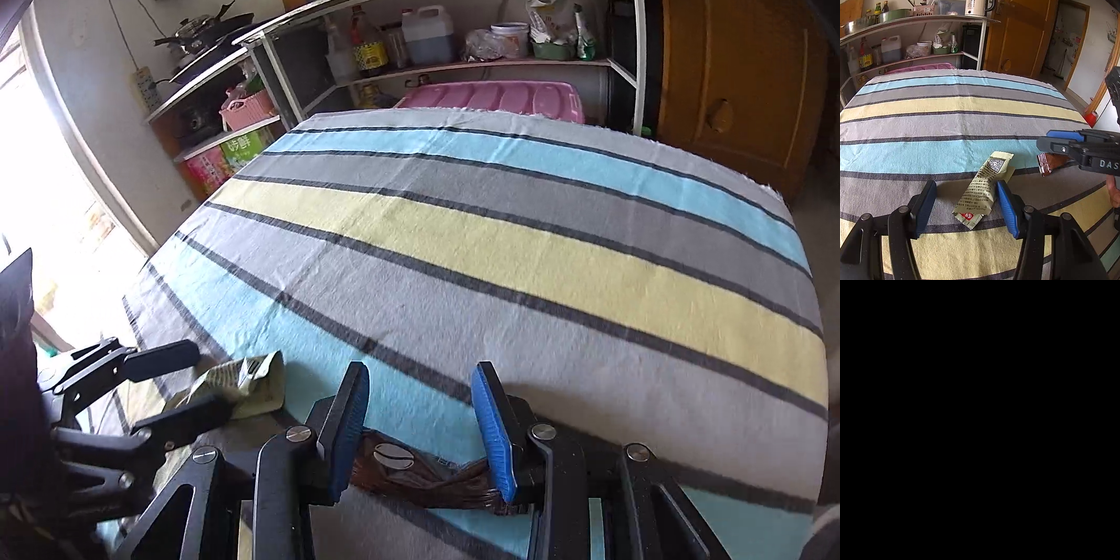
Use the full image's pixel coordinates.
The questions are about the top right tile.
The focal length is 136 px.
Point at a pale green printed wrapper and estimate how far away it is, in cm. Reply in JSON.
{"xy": [982, 189], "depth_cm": 10.6}
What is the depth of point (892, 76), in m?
0.282
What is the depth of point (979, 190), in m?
0.107
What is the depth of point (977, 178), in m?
0.115
